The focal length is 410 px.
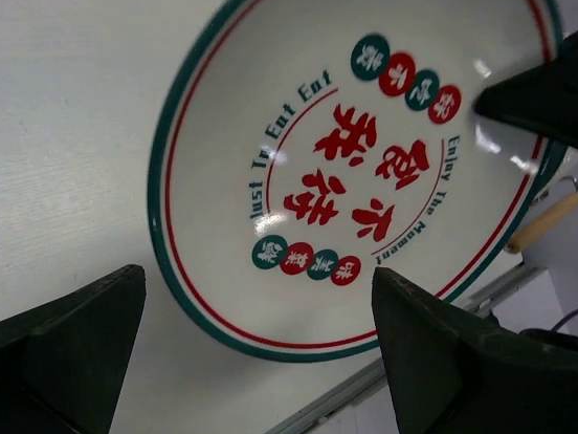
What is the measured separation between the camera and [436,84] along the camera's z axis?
0.190 meters

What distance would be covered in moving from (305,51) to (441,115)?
80 millimetres

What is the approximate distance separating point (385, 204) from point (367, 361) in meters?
0.319

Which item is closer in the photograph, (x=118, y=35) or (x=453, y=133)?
(x=453, y=133)

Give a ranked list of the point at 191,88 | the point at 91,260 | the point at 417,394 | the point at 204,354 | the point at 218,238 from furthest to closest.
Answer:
the point at 204,354
the point at 91,260
the point at 218,238
the point at 191,88
the point at 417,394

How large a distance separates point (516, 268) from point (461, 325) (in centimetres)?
69.9

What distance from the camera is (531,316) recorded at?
0.671m

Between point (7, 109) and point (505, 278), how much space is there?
2.274ft

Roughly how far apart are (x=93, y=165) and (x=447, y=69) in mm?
290

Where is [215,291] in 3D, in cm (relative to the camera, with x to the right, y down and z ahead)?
(-3.3, 3.3, 18.1)

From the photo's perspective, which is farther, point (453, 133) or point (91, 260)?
point (91, 260)

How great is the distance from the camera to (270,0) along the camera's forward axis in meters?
0.138

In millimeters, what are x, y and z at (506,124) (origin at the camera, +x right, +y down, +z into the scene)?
(105, -45, 204)

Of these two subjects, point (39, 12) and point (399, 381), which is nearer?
point (399, 381)

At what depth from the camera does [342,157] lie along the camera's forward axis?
0.633ft

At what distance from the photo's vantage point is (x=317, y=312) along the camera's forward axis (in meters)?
0.219

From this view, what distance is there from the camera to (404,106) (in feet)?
0.626

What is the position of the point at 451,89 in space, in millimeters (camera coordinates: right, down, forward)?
(75, -59, 194)

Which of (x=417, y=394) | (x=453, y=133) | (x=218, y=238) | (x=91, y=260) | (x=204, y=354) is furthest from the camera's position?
(x=204, y=354)

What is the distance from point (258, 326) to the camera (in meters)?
0.200

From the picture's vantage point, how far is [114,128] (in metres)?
0.363

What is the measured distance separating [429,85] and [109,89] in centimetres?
29.2

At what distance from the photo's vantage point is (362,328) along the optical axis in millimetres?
228
